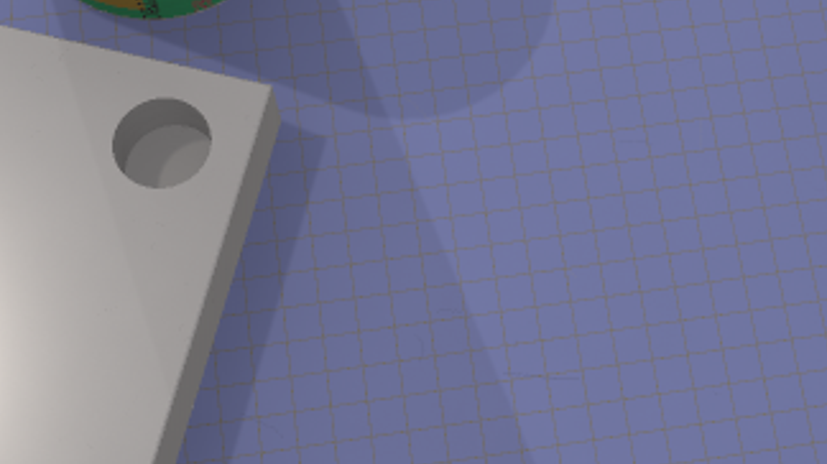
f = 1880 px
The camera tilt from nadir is 19°.
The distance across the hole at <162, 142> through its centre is 2.3 centimetres.
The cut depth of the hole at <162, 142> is 1.7 centimetres.
